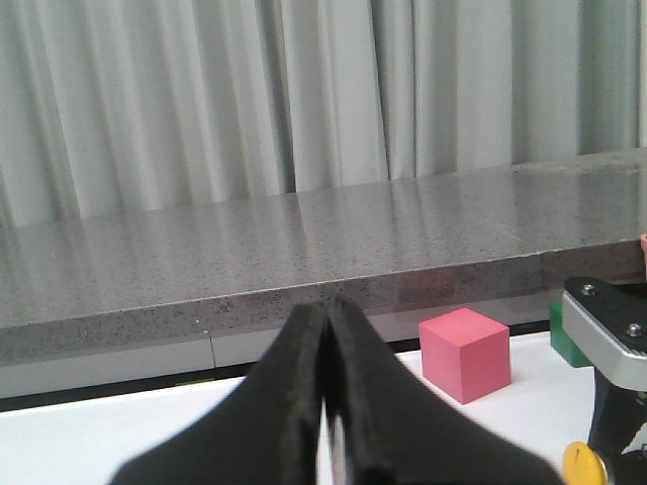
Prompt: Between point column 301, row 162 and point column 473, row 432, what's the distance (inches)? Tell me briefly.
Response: The 3D distance between point column 301, row 162 and point column 473, row 432 comes to 44.1 in.

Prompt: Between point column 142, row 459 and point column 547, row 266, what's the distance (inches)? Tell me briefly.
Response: The 3D distance between point column 142, row 459 and point column 547, row 266 comes to 22.3 in.

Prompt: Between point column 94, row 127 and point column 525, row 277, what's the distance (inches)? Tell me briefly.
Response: The 3D distance between point column 94, row 127 and point column 525, row 277 comes to 39.8 in.

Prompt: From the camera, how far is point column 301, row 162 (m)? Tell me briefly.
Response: In this image, the depth of point column 301, row 162 is roughly 1.171 m.

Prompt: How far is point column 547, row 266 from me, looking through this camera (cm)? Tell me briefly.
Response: Seen from the camera, point column 547, row 266 lies at a depth of 55.6 cm.

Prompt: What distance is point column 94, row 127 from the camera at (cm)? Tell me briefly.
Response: The estimated depth of point column 94, row 127 from the camera is 116.3 cm.

